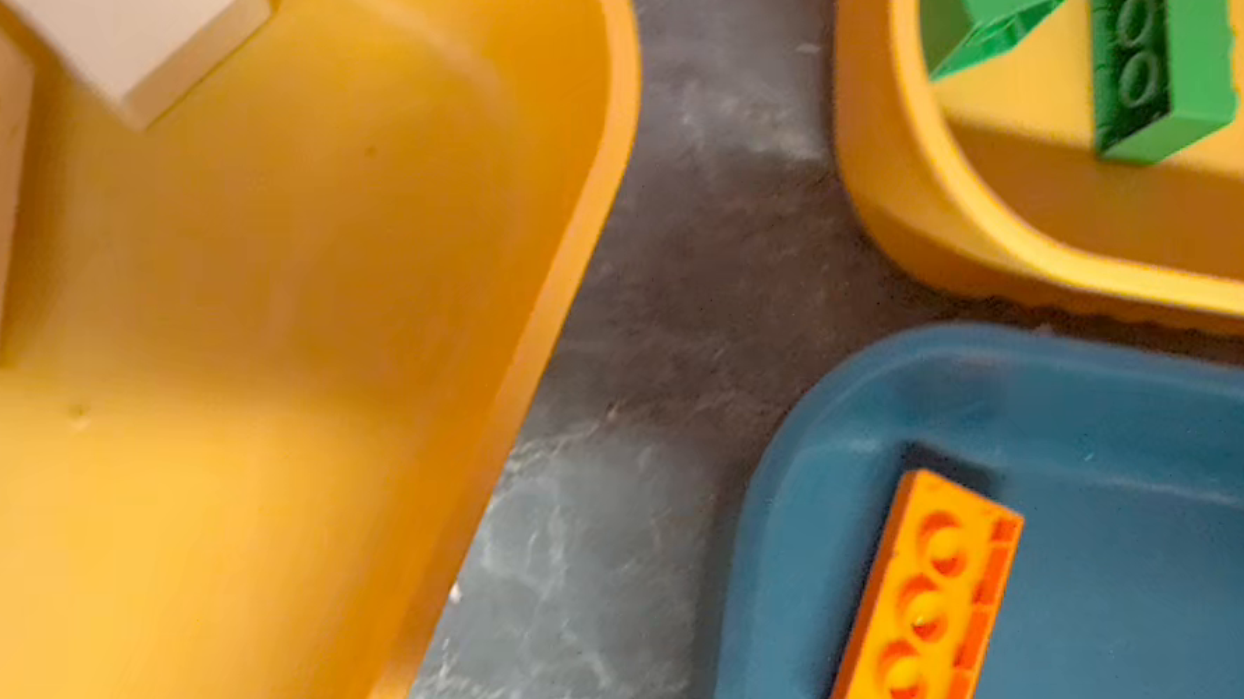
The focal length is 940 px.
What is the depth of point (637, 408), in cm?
23.2
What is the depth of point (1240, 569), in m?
0.27
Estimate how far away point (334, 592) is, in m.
0.21
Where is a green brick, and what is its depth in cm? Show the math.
Position in the image: (1162, 91)
Endpoints: (1091, 16), (1227, 11)
Size in the image = √((1227 - 1091)² + (16 - 11)²) = 136 px
Real size ≈ 3.6 cm
Depth = focal length · real size / size in the image = 940 · 3.6 / 136 = 24.9 cm
